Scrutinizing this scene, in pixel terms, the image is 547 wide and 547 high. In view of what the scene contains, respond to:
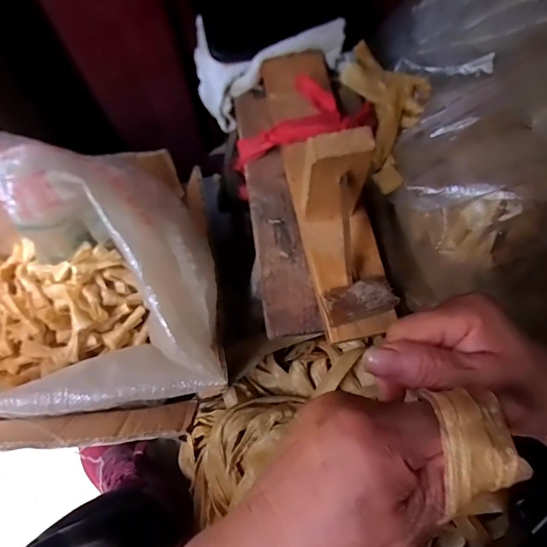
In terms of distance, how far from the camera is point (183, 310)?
374mm

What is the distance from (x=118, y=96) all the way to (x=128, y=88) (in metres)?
0.017

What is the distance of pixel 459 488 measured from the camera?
0.165 metres

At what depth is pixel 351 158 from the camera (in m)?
0.292

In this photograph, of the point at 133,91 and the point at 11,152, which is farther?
the point at 133,91

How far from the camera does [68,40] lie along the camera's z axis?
462 millimetres

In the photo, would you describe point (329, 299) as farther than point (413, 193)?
No

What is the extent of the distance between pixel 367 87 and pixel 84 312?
382mm

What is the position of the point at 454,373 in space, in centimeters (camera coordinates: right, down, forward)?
(8.6, 4.7, 20.4)

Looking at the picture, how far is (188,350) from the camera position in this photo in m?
0.360

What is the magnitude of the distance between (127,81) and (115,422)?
398mm

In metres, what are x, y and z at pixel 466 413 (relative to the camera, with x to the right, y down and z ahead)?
(0.078, 0.056, 0.173)

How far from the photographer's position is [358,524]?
153 millimetres

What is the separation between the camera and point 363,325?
0.356 meters

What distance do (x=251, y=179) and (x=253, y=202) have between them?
0.025 meters

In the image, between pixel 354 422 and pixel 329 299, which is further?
pixel 329 299

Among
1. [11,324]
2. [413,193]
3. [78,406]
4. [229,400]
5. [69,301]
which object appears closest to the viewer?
[78,406]

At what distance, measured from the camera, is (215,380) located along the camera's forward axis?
0.372 m

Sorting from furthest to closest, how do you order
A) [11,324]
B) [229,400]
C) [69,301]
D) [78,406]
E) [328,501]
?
[229,400] > [11,324] > [69,301] > [78,406] > [328,501]

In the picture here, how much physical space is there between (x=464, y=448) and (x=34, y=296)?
46.7 centimetres

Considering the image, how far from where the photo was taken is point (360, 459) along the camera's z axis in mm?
157

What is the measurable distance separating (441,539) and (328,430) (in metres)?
0.555

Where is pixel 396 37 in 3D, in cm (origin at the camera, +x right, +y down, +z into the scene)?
(15.2, -29.1, 54.7)
